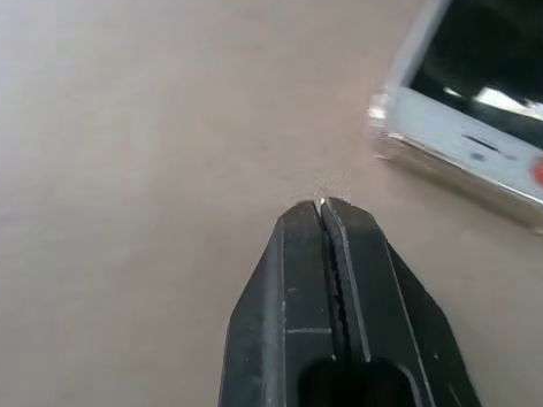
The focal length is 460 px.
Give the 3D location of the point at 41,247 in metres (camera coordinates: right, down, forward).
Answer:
(-0.055, 0.011, 0.110)

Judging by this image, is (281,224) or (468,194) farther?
(468,194)

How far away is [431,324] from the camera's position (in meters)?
0.06

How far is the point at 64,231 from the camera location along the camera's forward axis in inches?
4.43

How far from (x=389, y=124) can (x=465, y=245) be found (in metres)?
0.04

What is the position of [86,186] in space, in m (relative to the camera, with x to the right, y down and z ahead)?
(-0.046, -0.004, 0.114)

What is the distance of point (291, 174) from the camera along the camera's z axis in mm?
122

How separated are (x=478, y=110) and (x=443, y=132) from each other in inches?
0.56

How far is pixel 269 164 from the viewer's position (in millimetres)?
121

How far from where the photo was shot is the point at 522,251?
0.12 metres

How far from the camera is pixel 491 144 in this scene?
120mm

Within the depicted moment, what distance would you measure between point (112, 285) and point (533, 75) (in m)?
0.13

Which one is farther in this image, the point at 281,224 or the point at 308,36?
the point at 308,36

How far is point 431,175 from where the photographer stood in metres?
0.12

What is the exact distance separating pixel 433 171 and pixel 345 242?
58 mm

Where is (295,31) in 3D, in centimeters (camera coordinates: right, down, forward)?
(0.7, -5.4, 13.9)

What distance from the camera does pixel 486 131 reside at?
0.399ft

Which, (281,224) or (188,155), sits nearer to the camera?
(281,224)

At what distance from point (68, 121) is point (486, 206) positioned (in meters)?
0.12

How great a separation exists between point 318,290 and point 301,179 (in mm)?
62

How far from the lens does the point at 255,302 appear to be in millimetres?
66
